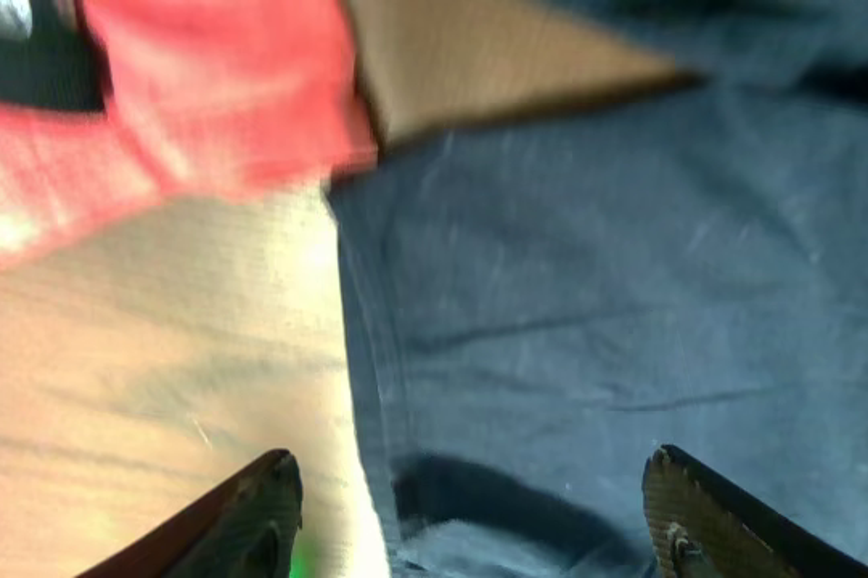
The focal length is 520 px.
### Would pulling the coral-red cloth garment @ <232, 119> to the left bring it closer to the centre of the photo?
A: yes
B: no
B

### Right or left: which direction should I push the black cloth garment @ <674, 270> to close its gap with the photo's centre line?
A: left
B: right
A

